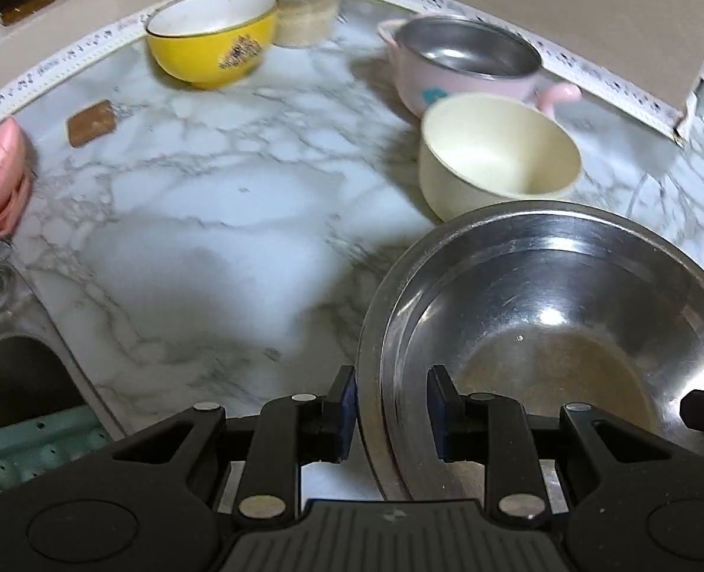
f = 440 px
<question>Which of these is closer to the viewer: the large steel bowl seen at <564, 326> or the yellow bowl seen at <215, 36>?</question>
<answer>large steel bowl</answer>
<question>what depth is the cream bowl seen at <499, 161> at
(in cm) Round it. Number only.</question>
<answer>33</answer>
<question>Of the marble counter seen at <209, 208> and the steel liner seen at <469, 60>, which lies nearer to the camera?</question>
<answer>marble counter</answer>
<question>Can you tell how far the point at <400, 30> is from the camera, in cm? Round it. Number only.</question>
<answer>33</answer>
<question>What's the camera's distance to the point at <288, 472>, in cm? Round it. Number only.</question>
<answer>7</answer>
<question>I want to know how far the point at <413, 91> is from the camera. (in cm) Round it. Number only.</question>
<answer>33</answer>
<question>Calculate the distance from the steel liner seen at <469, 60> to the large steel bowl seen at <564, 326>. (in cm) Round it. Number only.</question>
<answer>29</answer>
